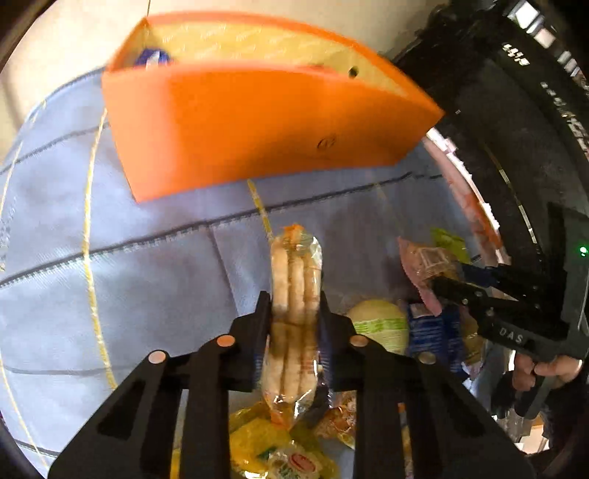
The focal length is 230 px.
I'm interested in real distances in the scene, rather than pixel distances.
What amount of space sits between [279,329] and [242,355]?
0.099 ft

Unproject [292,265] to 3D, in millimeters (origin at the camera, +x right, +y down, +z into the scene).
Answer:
(0, 11, 113)

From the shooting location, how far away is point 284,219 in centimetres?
21.7

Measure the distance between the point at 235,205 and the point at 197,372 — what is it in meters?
0.17

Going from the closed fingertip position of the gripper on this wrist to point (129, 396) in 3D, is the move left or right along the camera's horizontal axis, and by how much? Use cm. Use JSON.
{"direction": "left", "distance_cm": 5.2}

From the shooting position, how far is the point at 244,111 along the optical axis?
0.431 ft

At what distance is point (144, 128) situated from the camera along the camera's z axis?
0.346 ft

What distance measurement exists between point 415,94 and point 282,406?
0.38 meters

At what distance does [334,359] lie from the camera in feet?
0.23

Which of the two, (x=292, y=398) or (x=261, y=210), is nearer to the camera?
(x=292, y=398)

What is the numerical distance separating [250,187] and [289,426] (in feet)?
0.65

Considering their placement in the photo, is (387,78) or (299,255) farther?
(387,78)

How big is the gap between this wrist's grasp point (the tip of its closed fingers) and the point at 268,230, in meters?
0.09

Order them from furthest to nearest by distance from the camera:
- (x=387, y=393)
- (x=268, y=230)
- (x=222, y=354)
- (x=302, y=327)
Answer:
(x=268, y=230) > (x=302, y=327) > (x=222, y=354) > (x=387, y=393)

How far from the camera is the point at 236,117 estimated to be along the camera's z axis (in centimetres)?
13.4

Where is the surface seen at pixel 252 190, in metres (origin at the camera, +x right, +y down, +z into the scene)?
(-0.038, -0.052, 0.215)

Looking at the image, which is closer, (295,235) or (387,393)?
(387,393)

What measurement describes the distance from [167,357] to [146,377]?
0.041ft

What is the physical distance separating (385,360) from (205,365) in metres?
0.06

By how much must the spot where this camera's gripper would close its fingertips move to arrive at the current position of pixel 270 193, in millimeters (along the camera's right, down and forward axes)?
(-21, -85, 91)

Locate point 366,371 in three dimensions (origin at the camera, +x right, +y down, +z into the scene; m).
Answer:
(0.024, 0.041, 0.061)

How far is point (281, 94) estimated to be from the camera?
12.7 cm

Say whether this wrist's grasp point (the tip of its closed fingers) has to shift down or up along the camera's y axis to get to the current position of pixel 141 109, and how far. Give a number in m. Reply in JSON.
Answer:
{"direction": "up", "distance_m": 0.113}

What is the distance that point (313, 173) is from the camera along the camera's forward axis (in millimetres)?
251

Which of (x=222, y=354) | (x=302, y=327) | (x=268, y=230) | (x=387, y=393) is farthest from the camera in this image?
(x=268, y=230)

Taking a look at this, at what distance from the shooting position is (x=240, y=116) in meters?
0.13

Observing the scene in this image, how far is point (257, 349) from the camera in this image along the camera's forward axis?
7.8cm
